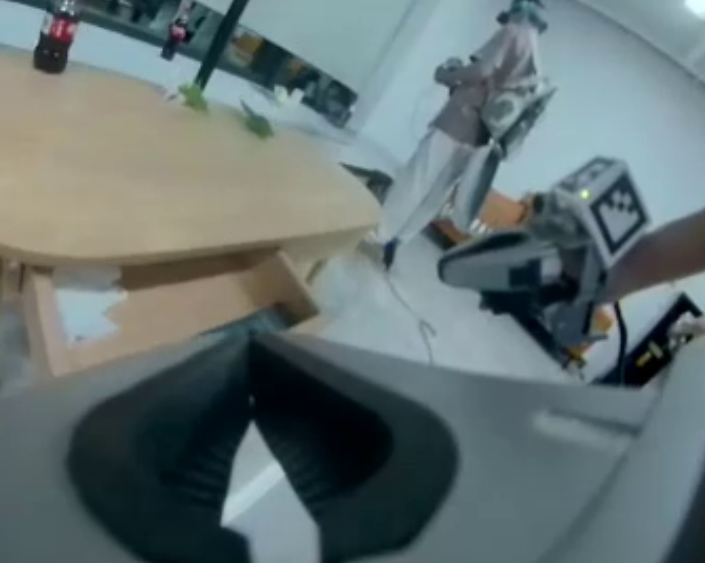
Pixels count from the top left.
Camera distance of pixel (450, 359)?
1. 0.83 m
2. 1.63 m
Answer: 2.
Depth reading at pixel (364, 220)?
1. 0.35 m
2. 0.70 m
Answer: 2.
How much distance lies between pixel (450, 359) and pixel (336, 51), point to point?
1. 1.95 m
2. 3.24 m
Answer: 1.
I'd like the distance from the camera to pixel (402, 136).
1. 5.32 m
2. 2.98 m
3. 1.66 m
4. 0.93 m
Answer: 2.
the camera and pixel (127, 129) less than 0.2 m apart?
1. No
2. Yes
Answer: 1.
